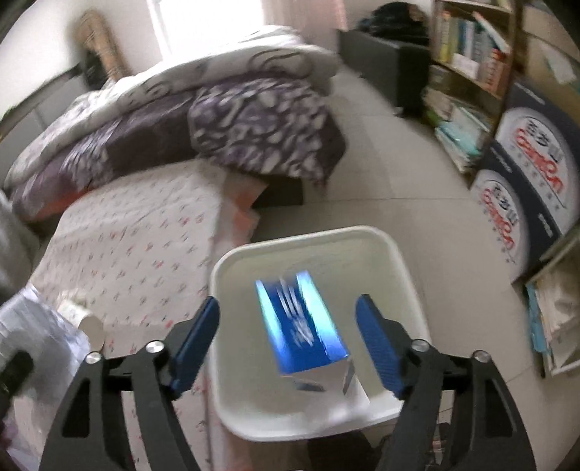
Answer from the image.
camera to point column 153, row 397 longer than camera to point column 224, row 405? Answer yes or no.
no
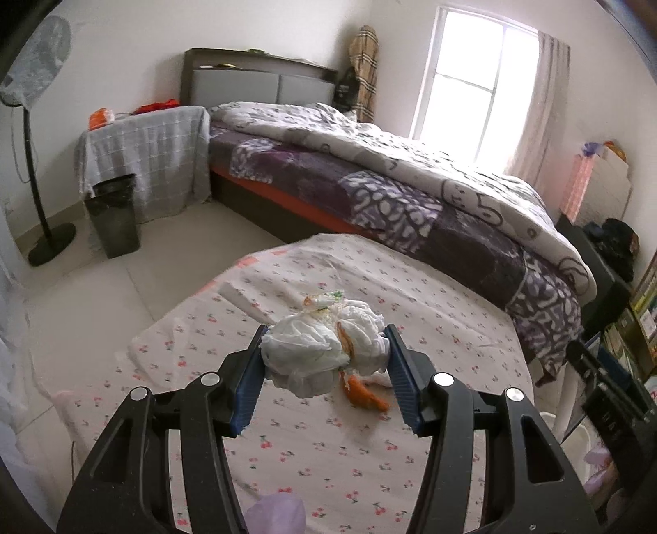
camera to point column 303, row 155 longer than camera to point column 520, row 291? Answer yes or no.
yes
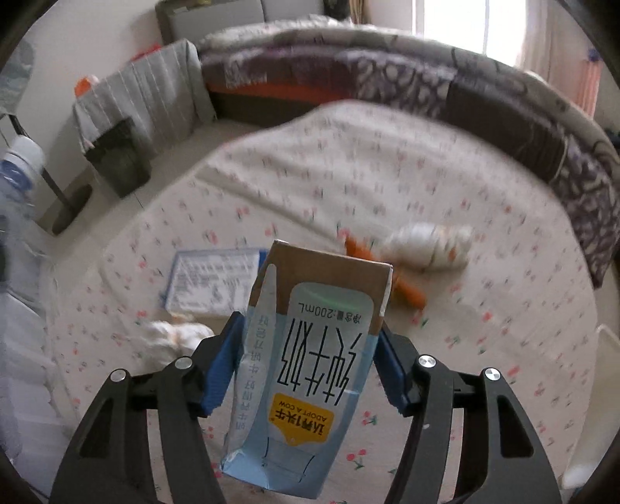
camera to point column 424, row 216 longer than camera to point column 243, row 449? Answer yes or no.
yes
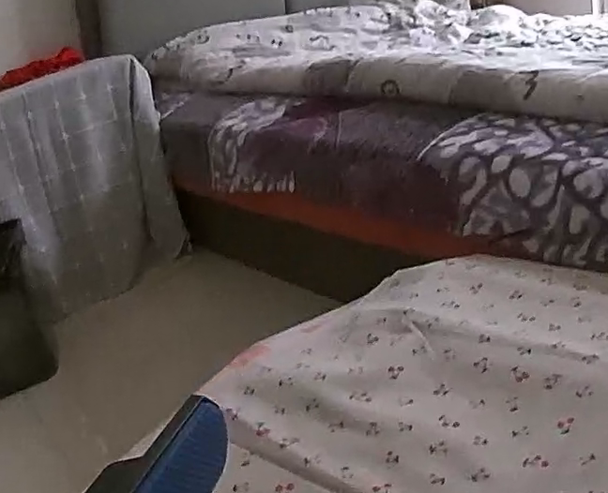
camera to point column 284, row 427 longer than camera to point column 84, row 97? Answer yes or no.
no
